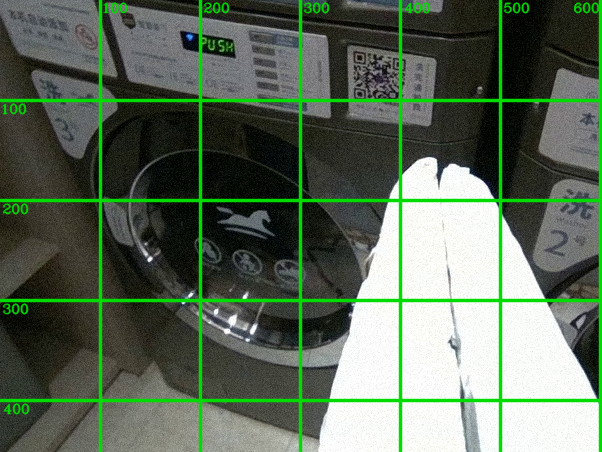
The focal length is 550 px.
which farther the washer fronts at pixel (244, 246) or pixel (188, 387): Pixel (188, 387)
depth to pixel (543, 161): 59 cm
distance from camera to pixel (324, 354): 102 cm
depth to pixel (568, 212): 62 cm
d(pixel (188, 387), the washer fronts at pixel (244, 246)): 59 cm
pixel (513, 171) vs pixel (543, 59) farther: Pixel (513, 171)
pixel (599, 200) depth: 59 cm
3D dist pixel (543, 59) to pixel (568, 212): 19 cm
